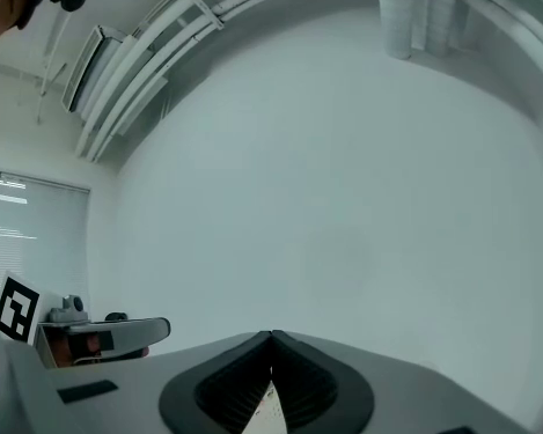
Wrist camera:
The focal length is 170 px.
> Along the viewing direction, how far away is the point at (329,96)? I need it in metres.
Maybe 0.541 m.
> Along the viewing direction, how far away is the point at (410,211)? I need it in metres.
Maybe 0.378 m.
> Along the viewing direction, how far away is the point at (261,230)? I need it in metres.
Maybe 0.567 m.
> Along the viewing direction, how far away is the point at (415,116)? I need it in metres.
Maybe 0.402 m.
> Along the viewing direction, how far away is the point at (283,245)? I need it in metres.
Maybe 0.522 m.
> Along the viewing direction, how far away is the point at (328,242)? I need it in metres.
Maybe 0.462 m.
